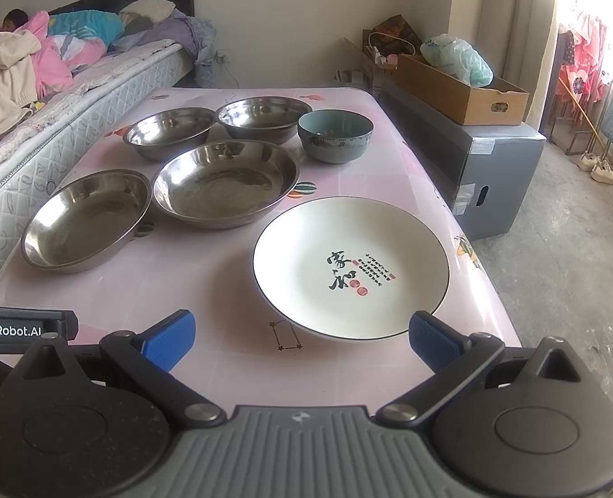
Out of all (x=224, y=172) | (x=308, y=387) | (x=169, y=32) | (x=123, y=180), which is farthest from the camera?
(x=169, y=32)

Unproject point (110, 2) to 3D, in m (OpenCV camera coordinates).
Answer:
(-1.228, -1.537, 1.406)

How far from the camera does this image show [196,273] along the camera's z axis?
1.107ft

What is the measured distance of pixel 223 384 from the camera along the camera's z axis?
0.825 feet

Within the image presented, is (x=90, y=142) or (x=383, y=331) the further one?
(x=90, y=142)

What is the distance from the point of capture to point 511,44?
41.83 inches

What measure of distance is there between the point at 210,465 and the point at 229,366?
0.769ft

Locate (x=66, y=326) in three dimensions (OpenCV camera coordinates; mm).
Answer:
(-109, 37, 122)

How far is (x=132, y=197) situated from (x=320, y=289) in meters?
0.289

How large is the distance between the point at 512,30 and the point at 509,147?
742mm

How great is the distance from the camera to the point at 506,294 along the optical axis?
91.2 centimetres

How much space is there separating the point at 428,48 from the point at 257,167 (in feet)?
3.034

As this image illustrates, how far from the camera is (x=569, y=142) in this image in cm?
172.0

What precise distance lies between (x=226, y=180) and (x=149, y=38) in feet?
4.858

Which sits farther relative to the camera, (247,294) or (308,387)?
(247,294)

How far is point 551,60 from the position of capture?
0.956 meters

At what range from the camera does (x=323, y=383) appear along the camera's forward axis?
0.834 feet

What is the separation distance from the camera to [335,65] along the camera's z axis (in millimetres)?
1860

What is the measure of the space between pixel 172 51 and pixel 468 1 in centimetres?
142.2

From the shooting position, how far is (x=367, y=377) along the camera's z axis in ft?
0.842

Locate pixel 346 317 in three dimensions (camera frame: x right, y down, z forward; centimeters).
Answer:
(3.5, 6.0, 29.0)

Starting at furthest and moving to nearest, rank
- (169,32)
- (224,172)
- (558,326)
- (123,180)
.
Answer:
1. (169,32)
2. (558,326)
3. (224,172)
4. (123,180)

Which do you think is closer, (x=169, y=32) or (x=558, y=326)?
(x=558, y=326)
